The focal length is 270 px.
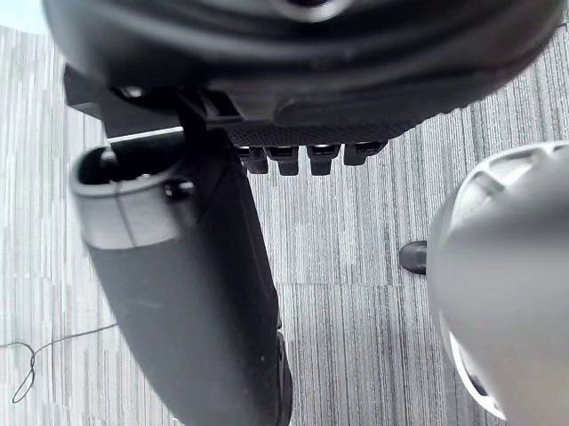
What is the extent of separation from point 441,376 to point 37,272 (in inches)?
55.66

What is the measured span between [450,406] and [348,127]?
2.148 feet

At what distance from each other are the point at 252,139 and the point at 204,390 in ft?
0.20

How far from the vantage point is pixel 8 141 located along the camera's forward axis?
1176 millimetres

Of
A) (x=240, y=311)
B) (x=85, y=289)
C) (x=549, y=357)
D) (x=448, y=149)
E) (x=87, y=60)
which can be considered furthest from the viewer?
(x=85, y=289)

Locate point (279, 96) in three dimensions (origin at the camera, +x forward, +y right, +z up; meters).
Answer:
(0.053, -0.002, 0.024)

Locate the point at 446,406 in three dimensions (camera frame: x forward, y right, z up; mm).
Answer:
(513, 300, -369)

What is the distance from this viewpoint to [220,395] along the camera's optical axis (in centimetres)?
6.2

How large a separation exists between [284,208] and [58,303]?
3.225 ft

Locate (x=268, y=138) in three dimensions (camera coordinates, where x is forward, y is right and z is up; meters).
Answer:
(0.075, -0.006, 0.022)

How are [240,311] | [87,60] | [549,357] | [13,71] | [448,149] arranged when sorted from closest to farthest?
[87,60] → [240,311] → [549,357] → [448,149] → [13,71]

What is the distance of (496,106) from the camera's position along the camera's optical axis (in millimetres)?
515

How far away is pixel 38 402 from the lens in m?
1.03

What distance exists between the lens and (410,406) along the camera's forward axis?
537 millimetres

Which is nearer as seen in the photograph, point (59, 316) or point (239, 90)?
point (239, 90)

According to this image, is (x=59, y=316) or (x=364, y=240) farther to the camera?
(x=59, y=316)

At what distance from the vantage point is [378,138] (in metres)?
0.08

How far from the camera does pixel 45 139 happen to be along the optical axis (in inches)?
41.80

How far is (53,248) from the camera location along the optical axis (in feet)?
3.34

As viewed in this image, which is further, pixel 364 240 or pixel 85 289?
pixel 85 289

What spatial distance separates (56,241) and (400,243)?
1216mm

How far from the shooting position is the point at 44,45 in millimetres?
1085

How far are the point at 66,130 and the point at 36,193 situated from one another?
303mm
